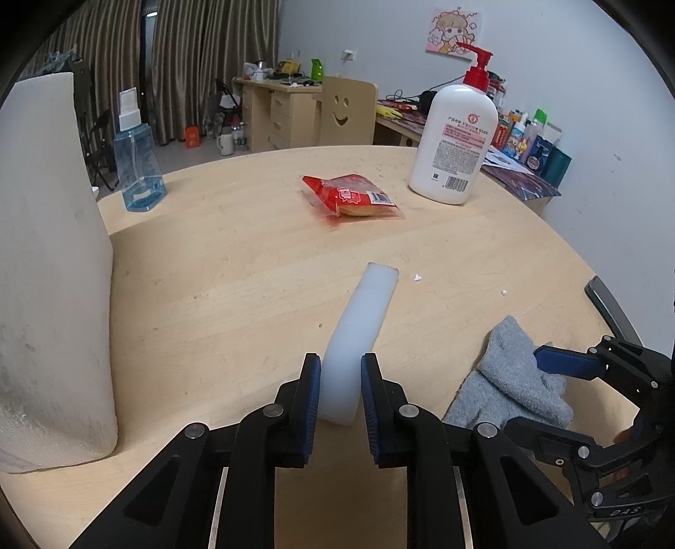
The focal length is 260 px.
Estimate depth: the spot at pixel <283, 84>. It's about 1.207 m away.
What's the camera depth reading for the spot at pixel <265, 339>? Roughly 0.136 m.
Estimate the camera's range to the spot at pixel <519, 426>. Estimated at 0.092 m.
Compute the depth of the spot at pixel <479, 215> in camera coordinates. I'd say 0.281 m.
Which is the more faraway one, the spot at pixel <451, 145> or the spot at pixel <297, 314>? The spot at pixel <451, 145> is the farther one.
Depth of the spot at pixel <286, 264> from the viewer? Looks like 0.174 m.
